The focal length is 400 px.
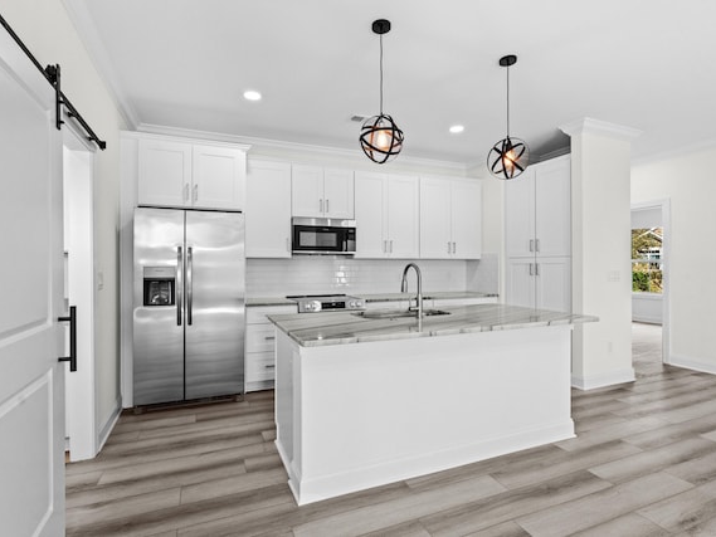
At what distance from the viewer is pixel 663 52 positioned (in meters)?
2.77

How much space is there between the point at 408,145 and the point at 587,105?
1.89m

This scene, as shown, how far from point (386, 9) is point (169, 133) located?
285 centimetres

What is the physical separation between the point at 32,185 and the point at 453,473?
2.56m

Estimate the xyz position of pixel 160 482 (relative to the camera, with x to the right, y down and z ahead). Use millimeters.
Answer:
(-1162, 1258, 2300)

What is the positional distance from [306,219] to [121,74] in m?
2.14

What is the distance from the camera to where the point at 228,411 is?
136 inches

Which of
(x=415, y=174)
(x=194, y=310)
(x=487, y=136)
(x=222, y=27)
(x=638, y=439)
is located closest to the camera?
(x=222, y=27)

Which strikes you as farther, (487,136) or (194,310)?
(487,136)

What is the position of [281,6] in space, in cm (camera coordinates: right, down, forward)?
(-44, -151, 227)

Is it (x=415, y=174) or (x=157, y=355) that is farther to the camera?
(x=415, y=174)

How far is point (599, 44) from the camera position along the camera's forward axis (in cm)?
267

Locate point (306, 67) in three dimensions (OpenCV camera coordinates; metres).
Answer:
(-0.39, -1.51, 2.96)

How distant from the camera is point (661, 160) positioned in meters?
5.24

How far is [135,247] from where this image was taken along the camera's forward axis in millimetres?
3345

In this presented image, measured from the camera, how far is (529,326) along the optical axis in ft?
8.18

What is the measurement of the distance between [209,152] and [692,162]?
5.61 metres

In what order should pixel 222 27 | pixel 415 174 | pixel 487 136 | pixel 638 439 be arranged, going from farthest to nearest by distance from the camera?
pixel 415 174 → pixel 487 136 → pixel 638 439 → pixel 222 27

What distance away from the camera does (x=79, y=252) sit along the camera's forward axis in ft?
8.44

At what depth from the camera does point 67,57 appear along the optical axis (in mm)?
2236

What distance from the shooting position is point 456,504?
211 centimetres

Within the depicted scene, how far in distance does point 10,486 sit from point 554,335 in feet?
9.86
